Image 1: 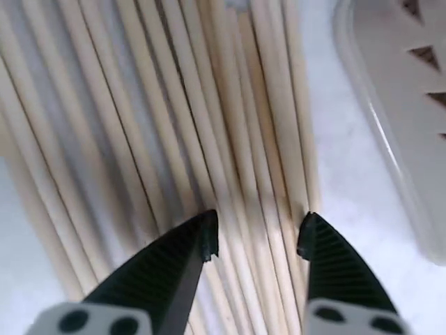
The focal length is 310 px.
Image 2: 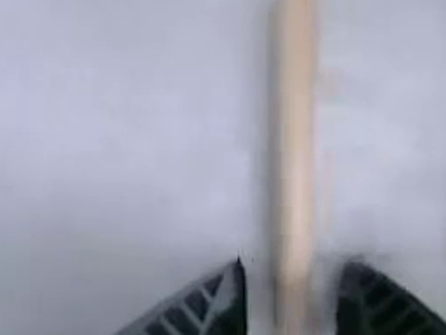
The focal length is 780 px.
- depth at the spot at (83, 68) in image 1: 106 millimetres
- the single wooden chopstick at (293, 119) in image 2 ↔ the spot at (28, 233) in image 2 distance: 44 millimetres
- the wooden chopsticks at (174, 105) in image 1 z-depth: 117 millimetres
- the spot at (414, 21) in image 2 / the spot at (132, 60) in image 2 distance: 40 millimetres
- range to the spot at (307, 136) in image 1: 131 millimetres
